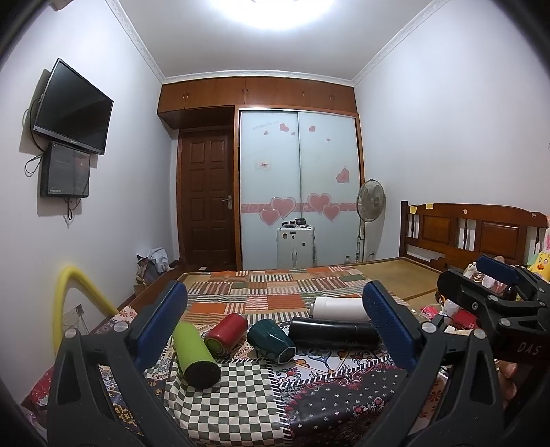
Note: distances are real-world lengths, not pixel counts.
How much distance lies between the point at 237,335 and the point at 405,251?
5.913ft

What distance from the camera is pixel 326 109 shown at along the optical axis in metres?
2.324

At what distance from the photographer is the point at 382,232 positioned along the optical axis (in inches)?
82.52

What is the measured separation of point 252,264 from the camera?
7.816ft

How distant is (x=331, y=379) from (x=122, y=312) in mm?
760

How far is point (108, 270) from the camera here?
122.6 cm

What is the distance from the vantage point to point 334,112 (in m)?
2.337

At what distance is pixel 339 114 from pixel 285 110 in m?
0.688

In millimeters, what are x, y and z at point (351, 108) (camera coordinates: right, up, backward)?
(998, 1475, -2364)

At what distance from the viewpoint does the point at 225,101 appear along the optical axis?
2.173 m

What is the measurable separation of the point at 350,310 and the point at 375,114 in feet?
7.645

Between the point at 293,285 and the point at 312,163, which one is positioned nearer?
the point at 293,285

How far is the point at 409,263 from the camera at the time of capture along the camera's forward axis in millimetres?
1494

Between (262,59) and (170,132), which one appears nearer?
(262,59)

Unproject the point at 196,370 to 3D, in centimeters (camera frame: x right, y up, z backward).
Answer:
(-12.7, -24.0, -26.0)

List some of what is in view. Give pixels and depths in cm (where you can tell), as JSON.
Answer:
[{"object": "patchwork cover", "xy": [275, 292], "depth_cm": 116.0}, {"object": "red cup", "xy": [227, 332], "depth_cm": 38.6}, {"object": "white cup", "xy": [338, 308], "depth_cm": 43.1}, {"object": "dark teal faceted cup", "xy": [271, 339], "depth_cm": 34.9}, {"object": "green flask", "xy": [196, 353], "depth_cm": 28.5}, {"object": "yellow tube", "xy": [59, 299]}]

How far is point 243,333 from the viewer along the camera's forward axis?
1.394ft
